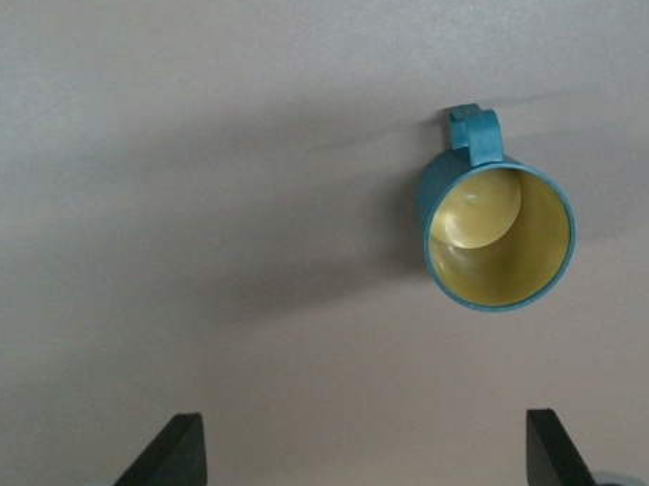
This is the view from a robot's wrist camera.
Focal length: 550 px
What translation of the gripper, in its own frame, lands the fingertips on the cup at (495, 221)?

7.7 centimeters to the right, 3.3 centimeters up, 22.3 centimeters forward.

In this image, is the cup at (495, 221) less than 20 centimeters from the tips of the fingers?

No.

